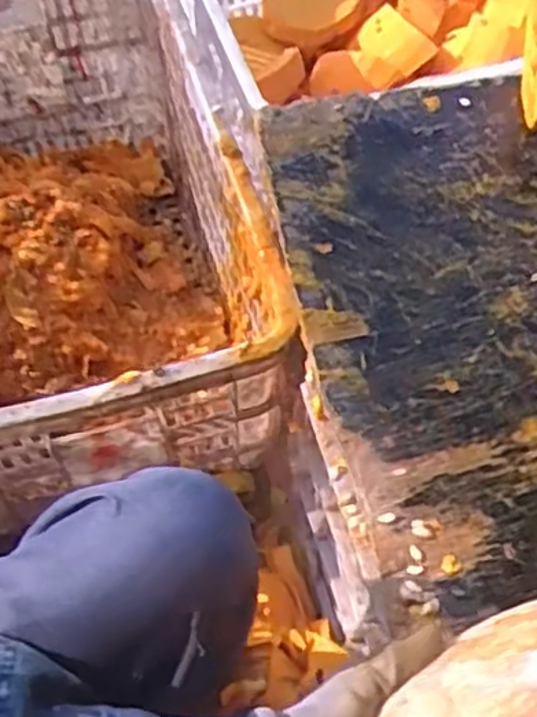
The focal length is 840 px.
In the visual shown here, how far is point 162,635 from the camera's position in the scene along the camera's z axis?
0.414 m

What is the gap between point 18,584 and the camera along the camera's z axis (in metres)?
0.430

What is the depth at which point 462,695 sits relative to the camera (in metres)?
0.407

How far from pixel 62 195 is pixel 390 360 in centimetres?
50.4

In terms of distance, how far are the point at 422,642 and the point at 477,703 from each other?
0.059 meters

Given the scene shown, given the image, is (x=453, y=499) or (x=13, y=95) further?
(x=13, y=95)

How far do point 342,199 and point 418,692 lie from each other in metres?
0.444

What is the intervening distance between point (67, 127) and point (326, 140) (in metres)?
0.467

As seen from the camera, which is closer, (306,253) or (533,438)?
(533,438)

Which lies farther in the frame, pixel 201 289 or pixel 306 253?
pixel 201 289

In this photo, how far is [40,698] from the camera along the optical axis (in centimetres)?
40.0

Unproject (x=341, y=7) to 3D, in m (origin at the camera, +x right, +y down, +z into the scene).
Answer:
(0.086, -0.415, 1.056)

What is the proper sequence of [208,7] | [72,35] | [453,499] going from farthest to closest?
[72,35]
[208,7]
[453,499]

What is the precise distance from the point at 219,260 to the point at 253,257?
0.206m

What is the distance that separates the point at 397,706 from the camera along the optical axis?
1.402 feet

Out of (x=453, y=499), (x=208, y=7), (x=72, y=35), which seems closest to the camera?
(x=453, y=499)

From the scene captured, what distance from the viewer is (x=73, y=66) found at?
3.435 ft

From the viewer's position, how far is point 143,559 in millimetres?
417

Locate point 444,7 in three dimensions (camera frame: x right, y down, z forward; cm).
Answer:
(20.9, -41.5, 105.9)

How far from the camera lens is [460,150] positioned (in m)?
0.774

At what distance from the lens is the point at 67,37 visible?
1014mm

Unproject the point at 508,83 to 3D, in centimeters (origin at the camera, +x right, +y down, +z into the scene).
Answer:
(22.4, -25.5, 82.4)

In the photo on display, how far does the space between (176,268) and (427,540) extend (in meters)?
0.569
